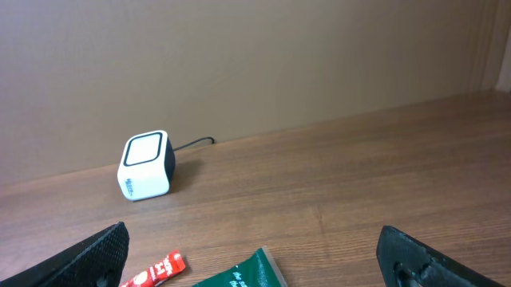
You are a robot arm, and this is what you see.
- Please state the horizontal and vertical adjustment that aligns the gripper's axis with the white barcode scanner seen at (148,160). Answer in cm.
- Left by 19.4 cm, down by 15.5 cm
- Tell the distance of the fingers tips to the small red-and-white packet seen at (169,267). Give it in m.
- About 0.266 m
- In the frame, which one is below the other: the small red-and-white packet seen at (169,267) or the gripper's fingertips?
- The small red-and-white packet seen at (169,267)
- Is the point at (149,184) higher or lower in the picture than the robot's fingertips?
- Higher
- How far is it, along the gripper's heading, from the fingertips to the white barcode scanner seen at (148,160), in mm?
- About 342 mm
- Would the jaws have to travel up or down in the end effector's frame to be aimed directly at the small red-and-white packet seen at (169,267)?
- Down
